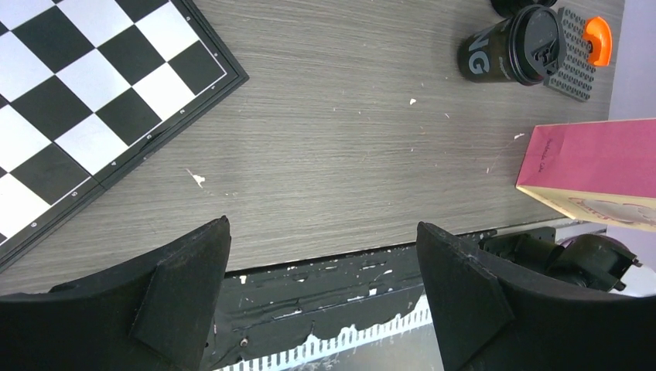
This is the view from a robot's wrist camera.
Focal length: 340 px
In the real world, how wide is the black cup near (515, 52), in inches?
3.2
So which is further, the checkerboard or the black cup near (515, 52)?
black cup
